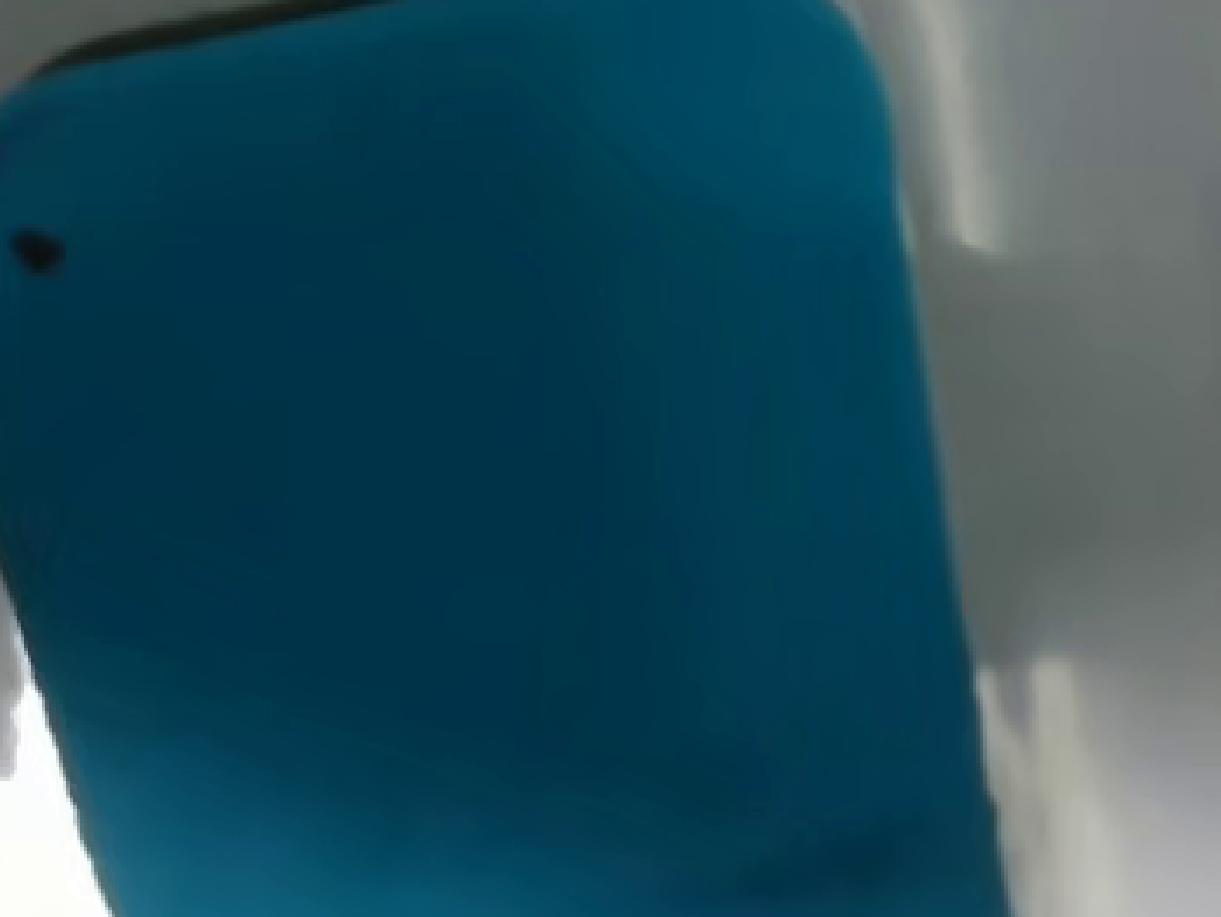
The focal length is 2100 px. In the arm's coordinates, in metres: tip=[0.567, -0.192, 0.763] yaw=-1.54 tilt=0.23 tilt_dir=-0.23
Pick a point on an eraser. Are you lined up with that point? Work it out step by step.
Eraser: pixel (449, 505)
Where the gripper would land: (589, 778)
Offset right in the image ≈ -0.008 m
Offset up in the image ≈ 0.018 m
Image right, in the arm's axes = (cos(yaw), sin(yaw)) = (cos(-1.54), sin(-1.54)) = (0.031, -1.000)
Image up, in the arm's axes = (-sin(yaw), cos(yaw)) = (1.000, 0.031)
Move = offset right × image right + offset up × image up = -0.008 × (0.031, -1.000) + 0.018 × (1.000, 0.031) = (0.018, 0.009) m
Goal = tip + move = (0.567, -0.192) + (0.018, 0.009) = (0.585, -0.183) m
Length of the move = √(0.018² + 0.009²) = 0.02012 m
Lined up (within 0.02 m)? 0.02012 ≥ 0.02, so no
